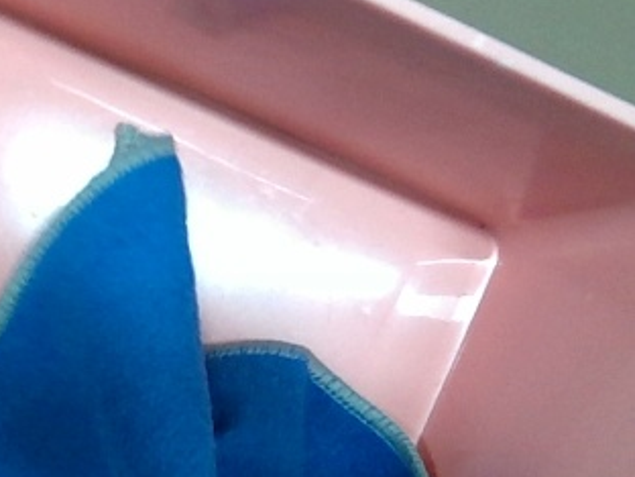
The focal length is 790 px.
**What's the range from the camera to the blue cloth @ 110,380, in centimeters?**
The camera is 18.4 cm from the blue cloth @ 110,380.

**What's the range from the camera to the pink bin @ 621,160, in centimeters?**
The camera is 17.5 cm from the pink bin @ 621,160.

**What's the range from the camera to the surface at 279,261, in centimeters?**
The camera is 24.8 cm from the surface at 279,261.

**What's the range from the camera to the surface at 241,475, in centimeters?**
The camera is 20.8 cm from the surface at 241,475.

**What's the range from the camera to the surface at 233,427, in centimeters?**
The camera is 21.5 cm from the surface at 233,427.

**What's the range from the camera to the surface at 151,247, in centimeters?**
The camera is 19.9 cm from the surface at 151,247.

